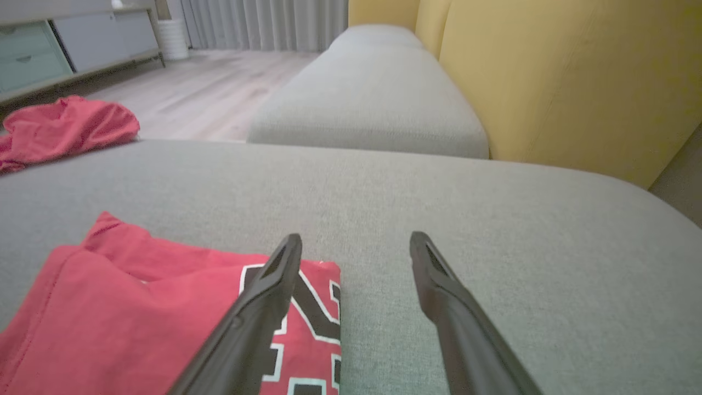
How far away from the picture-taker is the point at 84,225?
0.831 ft

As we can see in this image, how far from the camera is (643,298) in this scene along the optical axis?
0.204m

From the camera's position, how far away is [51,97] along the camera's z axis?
1785 millimetres

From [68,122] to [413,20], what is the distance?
102.81 inches

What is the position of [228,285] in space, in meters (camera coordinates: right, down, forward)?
(-0.072, 0.038, 0.158)

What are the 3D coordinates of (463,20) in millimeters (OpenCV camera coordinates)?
(414, -740, 979)

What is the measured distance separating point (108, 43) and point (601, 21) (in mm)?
2888

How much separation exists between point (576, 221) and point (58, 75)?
2.700 meters

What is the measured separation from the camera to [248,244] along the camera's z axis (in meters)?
0.233

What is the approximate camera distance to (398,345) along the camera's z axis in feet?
0.571

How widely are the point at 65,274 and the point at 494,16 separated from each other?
3.109ft

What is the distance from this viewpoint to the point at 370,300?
19.6 cm

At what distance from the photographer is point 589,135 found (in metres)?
0.467

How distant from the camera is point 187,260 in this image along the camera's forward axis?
0.198 metres

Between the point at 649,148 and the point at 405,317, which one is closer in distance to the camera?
the point at 405,317

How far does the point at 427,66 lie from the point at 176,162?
3.029 ft

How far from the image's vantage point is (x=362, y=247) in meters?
0.234

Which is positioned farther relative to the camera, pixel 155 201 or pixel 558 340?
pixel 155 201

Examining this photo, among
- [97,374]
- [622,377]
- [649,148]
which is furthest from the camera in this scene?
[649,148]

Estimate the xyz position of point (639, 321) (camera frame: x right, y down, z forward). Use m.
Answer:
(0.212, 0.075, 0.189)

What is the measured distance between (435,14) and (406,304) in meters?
1.784

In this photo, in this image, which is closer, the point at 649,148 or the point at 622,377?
the point at 622,377

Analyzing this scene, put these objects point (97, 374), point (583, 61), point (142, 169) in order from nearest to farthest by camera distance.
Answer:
point (97, 374)
point (142, 169)
point (583, 61)
